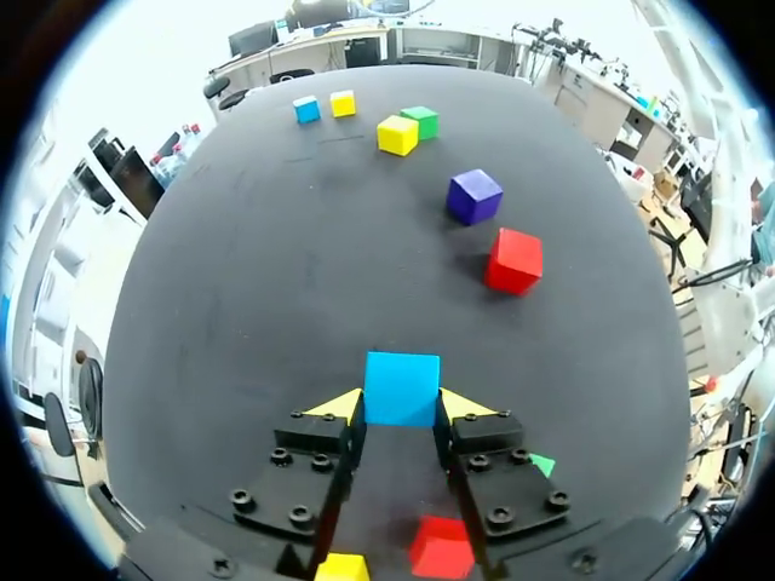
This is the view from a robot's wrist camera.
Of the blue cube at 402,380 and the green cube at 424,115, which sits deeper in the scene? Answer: the green cube
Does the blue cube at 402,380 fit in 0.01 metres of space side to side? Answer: no
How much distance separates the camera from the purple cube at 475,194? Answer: 16.9 centimetres
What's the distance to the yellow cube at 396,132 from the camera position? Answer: 21.0 centimetres
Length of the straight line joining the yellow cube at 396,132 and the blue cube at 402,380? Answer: 22.1 centimetres
